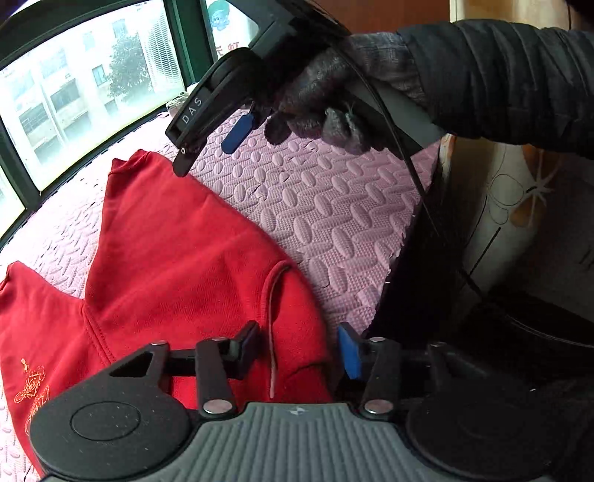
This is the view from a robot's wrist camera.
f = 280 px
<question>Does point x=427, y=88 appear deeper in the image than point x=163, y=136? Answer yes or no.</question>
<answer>no</answer>
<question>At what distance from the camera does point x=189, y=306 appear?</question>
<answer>around 18.3 cm</answer>
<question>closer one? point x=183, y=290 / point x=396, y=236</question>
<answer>point x=183, y=290</answer>
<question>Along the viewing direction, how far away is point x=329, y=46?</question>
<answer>around 13.3 cm</answer>
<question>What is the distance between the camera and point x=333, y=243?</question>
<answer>around 22.7 cm</answer>
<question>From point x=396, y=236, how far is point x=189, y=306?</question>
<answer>around 17.4 cm</answer>
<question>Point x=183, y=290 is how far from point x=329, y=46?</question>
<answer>around 19.8 cm</answer>
